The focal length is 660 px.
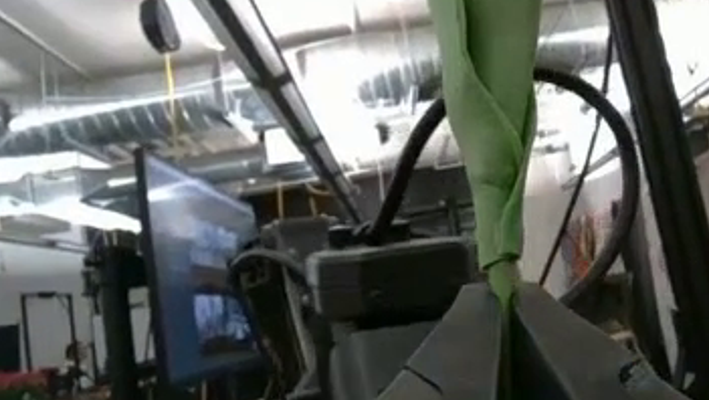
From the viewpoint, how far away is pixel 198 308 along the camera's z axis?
4.267ft

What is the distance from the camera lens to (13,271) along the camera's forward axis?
17.915 feet

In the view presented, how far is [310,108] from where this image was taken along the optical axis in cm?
423.8

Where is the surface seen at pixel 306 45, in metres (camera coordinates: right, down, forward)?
(-0.302, -1.018, 4.423)

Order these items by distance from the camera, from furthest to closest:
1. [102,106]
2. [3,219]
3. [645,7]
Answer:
[3,219], [102,106], [645,7]

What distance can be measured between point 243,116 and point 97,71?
0.934 m

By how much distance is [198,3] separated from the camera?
8.037 feet

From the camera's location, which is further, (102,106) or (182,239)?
(102,106)

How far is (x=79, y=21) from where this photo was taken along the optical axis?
12.911 ft

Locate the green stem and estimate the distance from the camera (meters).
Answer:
(503,289), 0.097 meters

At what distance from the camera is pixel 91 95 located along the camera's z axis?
442.1cm

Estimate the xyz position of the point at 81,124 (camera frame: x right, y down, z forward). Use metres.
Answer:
(-1.721, -0.483, 4.474)

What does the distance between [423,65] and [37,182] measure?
121.14 inches

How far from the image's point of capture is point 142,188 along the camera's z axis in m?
1.181

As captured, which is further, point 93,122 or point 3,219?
point 3,219

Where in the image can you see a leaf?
[483, 25]

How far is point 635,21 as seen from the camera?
0.573 metres

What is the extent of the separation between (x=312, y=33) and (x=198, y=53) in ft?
2.333

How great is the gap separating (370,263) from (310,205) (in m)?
5.504
